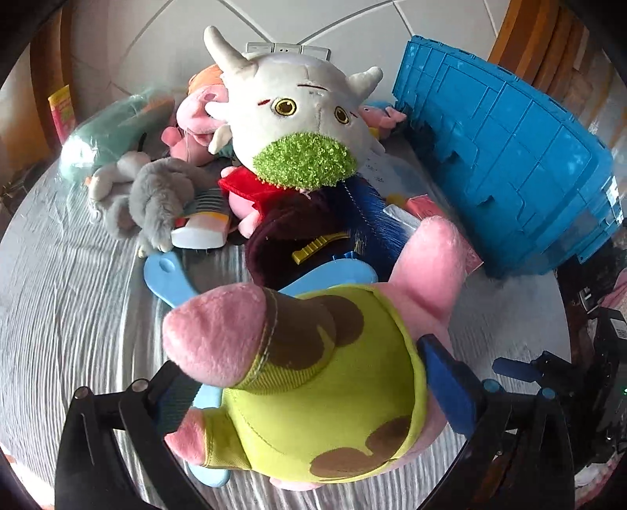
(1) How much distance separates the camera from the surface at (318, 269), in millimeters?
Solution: Approximately 229 millimeters
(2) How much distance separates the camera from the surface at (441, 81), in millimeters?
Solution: Approximately 322 millimeters
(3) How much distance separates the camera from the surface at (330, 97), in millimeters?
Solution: Approximately 188 millimeters
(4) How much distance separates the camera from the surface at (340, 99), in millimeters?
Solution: Approximately 198 millimeters
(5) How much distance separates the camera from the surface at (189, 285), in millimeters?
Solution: Approximately 237 millimeters
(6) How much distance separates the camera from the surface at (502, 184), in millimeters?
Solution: Approximately 254 millimeters
